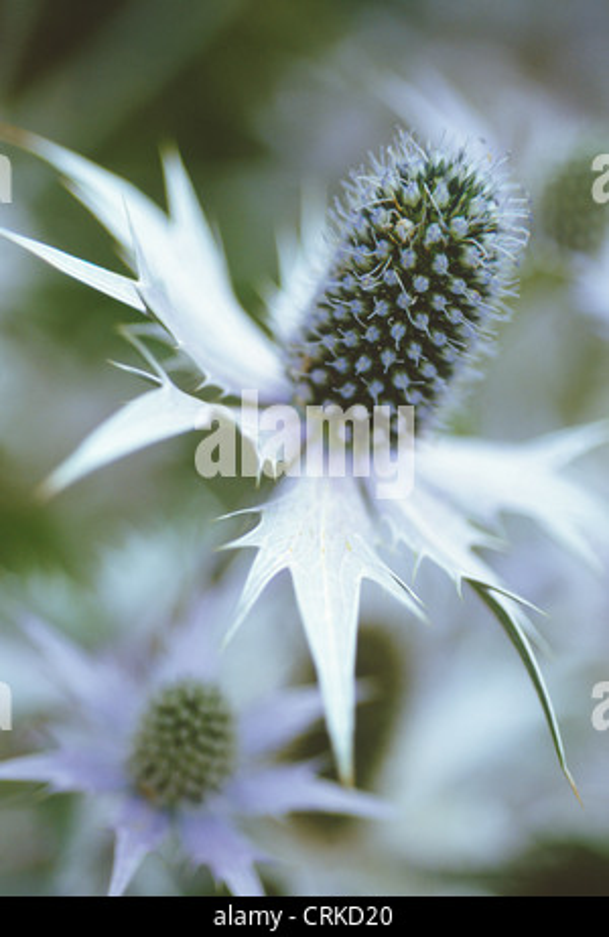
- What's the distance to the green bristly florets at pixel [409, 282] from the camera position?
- 16.7 cm
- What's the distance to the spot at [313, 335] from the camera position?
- 17.8 cm
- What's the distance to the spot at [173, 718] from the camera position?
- 17.7 cm
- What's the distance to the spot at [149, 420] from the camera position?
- 14.6 cm
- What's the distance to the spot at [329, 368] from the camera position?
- 17.6 cm
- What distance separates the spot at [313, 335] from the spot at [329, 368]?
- 0.6 cm
